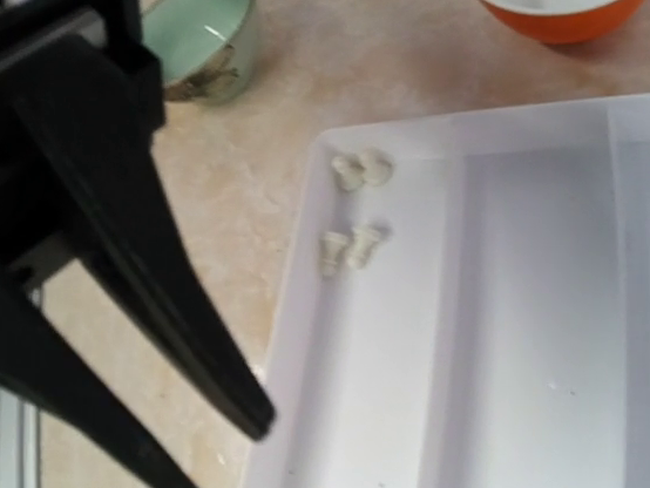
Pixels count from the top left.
### The spot at (32, 445) is how far from the camera? Tell me briefly.
37.4cm or so.

### Estimate the camera's range to the spot at (339, 65). Tell me briefly.
Somewhere near 41.7cm.

### distance camera the spot at (124, 136)
Tell me briefly.
Roughly 11.0cm.

### Where along the depth axis is the spot at (127, 2), counting from the camera? Tell me briefly.
Roughly 12.6cm from the viewpoint.

### Could you figure out which of the spot at (151, 374) and the spot at (617, 246) is farther away? Tell me briefly.
It's the spot at (151, 374).

